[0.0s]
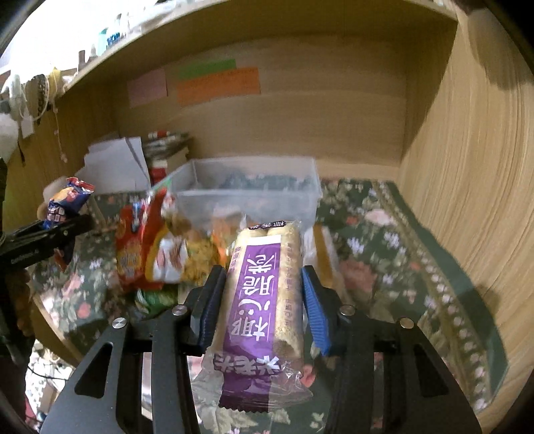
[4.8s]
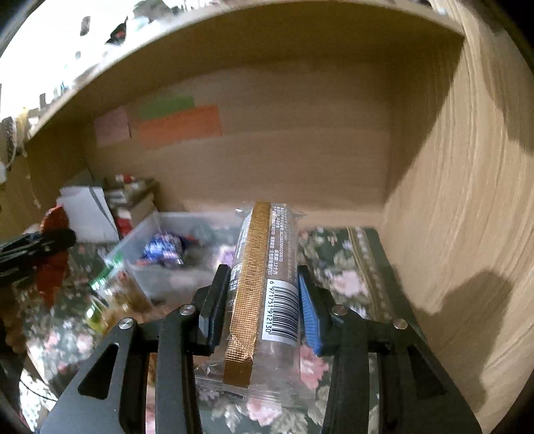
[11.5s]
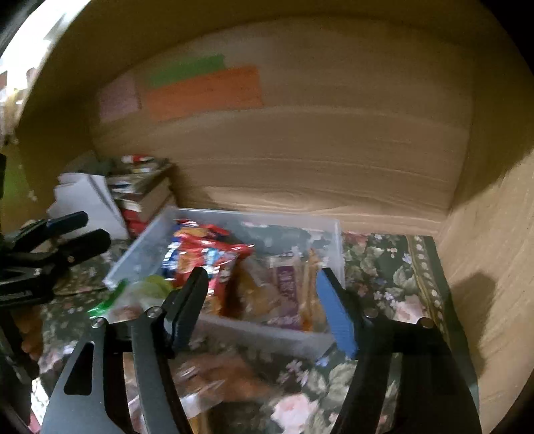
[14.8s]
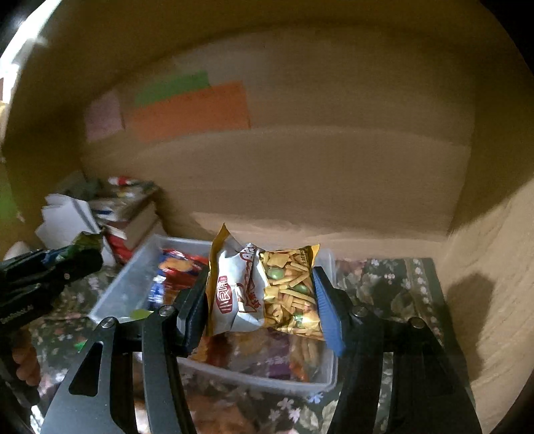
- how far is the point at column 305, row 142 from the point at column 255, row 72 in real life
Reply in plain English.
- Measured in 3D, the distance from the point at column 255, row 72 to the point at column 305, row 142 is 0.107 m.
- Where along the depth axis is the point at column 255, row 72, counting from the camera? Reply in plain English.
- The point at column 255, row 72 appears at a camera distance of 0.197 m.
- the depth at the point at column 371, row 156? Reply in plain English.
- The point at column 371, row 156 sits 0.218 m from the camera.
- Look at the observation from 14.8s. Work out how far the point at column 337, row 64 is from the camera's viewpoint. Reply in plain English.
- The point at column 337, row 64 appears at a camera distance of 0.168 m.
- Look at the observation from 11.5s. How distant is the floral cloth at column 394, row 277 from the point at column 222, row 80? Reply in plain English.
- From the point at column 222, row 80 to the floral cloth at column 394, row 277 it is 0.369 m.
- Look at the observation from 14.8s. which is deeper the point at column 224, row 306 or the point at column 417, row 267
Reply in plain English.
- Between the point at column 224, row 306 and the point at column 417, row 267, the more distant from the lens is the point at column 417, row 267.
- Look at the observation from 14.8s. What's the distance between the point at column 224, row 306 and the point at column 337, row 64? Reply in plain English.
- The 3D distance between the point at column 224, row 306 and the point at column 337, row 64 comes to 0.250 m.
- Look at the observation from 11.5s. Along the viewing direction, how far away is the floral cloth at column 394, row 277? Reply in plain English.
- Seen from the camera, the floral cloth at column 394, row 277 lies at a depth of 0.241 m.
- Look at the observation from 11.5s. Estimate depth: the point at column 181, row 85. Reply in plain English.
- By my estimate, the point at column 181, row 85 is 0.253 m from the camera.
